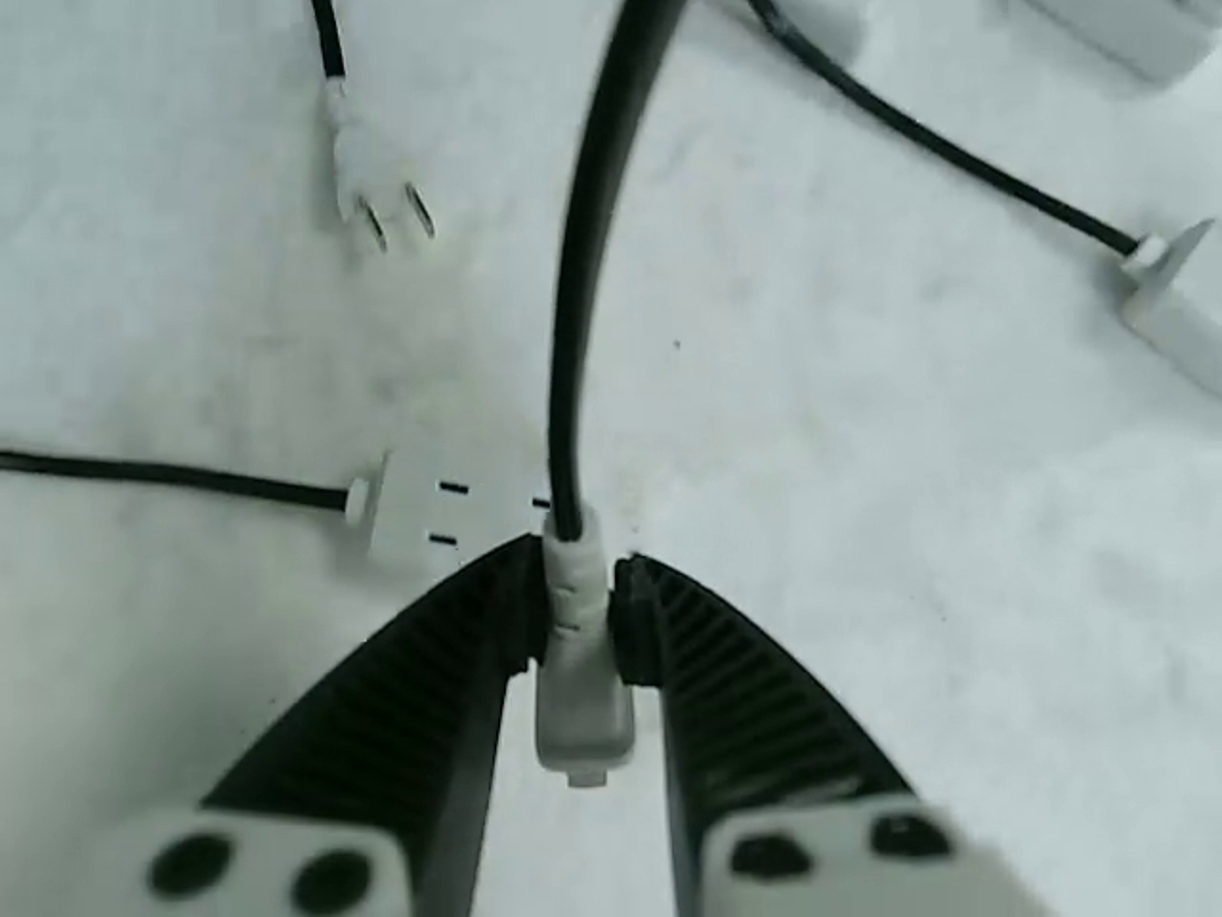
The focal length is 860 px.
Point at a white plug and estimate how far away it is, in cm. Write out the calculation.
Pixel: (375, 190)
Edges: (325, 85), (390, 225)
Apparent span = √((390 − 325)² + (225 − 85)²) = 154 px
True span ≈ 4.3 cm
Depth = focal length × true span ÷ apparent span = 860 × 4.3 ÷ 154 = 24.0 cm
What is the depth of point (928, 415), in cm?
22.6
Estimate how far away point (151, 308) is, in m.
0.242
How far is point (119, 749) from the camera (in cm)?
21.6
